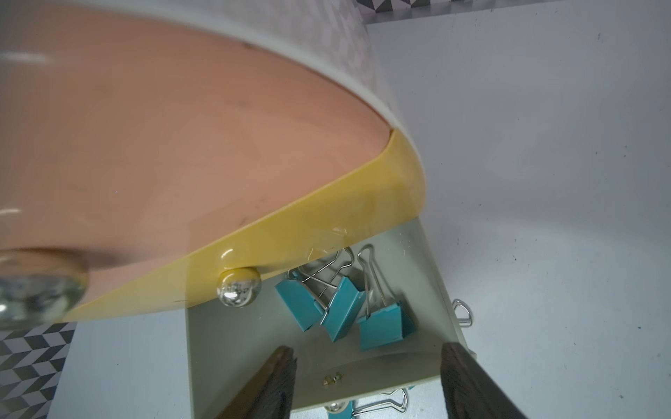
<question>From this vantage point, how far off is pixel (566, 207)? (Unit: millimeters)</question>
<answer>196 mm.</answer>
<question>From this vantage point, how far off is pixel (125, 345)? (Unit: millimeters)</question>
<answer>366 mm.</answer>
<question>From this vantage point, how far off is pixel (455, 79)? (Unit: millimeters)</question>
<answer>256 mm.</answer>
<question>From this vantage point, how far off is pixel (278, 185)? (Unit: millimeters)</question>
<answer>61 mm.</answer>
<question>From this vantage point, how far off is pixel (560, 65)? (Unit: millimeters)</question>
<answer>222 mm.</answer>
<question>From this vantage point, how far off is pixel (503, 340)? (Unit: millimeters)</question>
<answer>194 mm.</answer>
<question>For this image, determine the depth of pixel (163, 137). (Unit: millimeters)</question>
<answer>44 mm.</answer>
